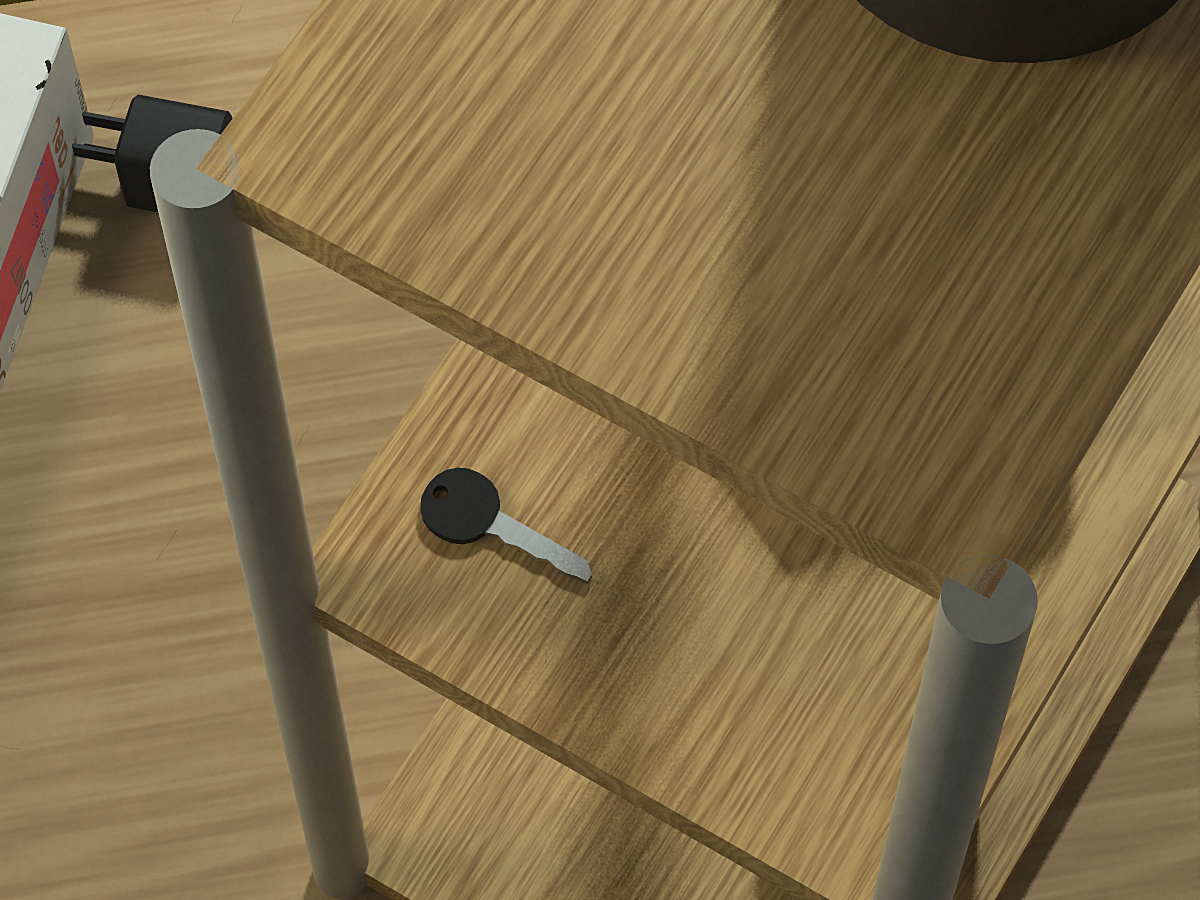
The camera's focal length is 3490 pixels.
Q: By how much does the camera's distance to the spot at (129, 91) exceed its distance to the key at (484, 517)? Round it.
A: Close to 32 centimetres.
Q: am i right that the spot at (123, 801) is further from camera than the spot at (998, 242)
A: yes
Q: Please tell me the depth of the spot at (485, 498) as seen from the camera. Round it.
A: Somewhere near 90 centimetres.
Q: Guess how far the spot at (676, 870) is from the lens. Round it.
A: 109 centimetres, roughly.
Q: Between the key at (484, 517) and the spot at (123, 801), what's the distance? Round it.
A: About 26 centimetres apart.
Q: Estimate the true distance between the spot at (1018, 763) and the spot at (485, 498). Round it.
A: I get 27 centimetres.
